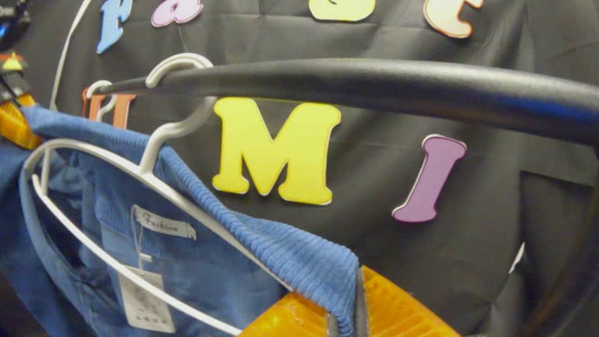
does the spot at pixel (262,183) sit further than 30 cm away from the lens yes
In terms of distance to the camera, which is greater: the spot at pixel (377,297) or the spot at pixel (542,195)? spot at pixel (542,195)
In this picture, how far from the camera is the spot at pixel (267,48)? [cm] 68.9
Can you tell how far the spot at pixel (454,290) is from the camera? [cm] 66.1
If I'm looking through this camera, how far away is the spot at pixel (457,201)? [cm] 65.6
